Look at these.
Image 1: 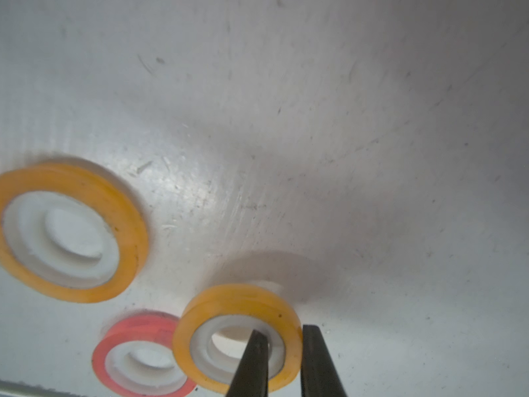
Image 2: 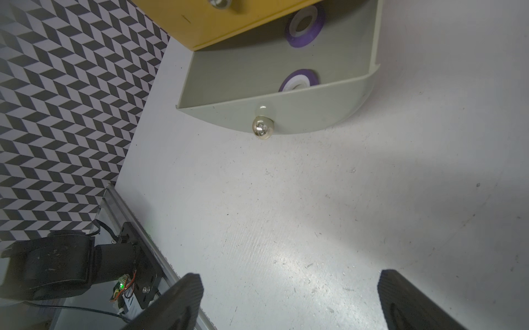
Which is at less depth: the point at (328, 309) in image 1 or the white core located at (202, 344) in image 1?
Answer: The white core located at (202, 344) in image 1 sits closer.
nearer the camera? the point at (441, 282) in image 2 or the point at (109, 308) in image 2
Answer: The point at (441, 282) in image 2 is closer to the camera.
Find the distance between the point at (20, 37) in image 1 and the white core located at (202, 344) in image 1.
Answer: About 11 cm apart.
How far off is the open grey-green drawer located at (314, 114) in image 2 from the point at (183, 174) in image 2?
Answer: I get 27 cm.
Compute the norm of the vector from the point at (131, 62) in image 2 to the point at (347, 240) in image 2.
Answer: roughly 68 cm
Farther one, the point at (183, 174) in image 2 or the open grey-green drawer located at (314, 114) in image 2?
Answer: The point at (183, 174) in image 2, I'd say.
